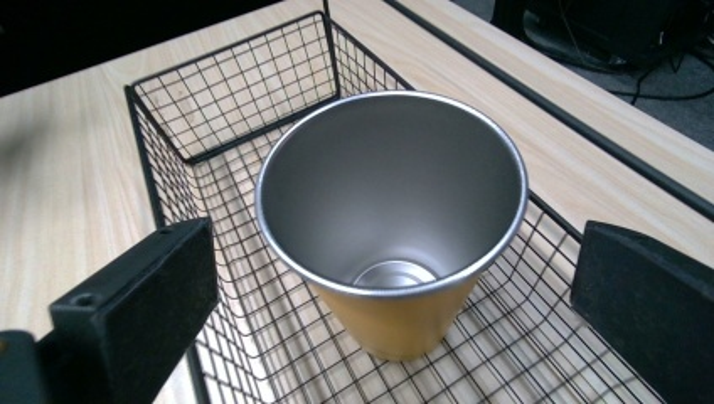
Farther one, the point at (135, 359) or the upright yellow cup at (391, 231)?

The upright yellow cup at (391, 231).

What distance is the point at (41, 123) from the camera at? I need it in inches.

About 14.1 in from the camera.

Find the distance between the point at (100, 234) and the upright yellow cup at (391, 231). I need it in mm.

approx 216 mm

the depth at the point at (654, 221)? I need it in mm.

225 mm from the camera.

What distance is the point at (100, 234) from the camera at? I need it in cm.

It's roughly 26.5 cm from the lens.

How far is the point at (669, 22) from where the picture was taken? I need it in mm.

Approximately 1197 mm.

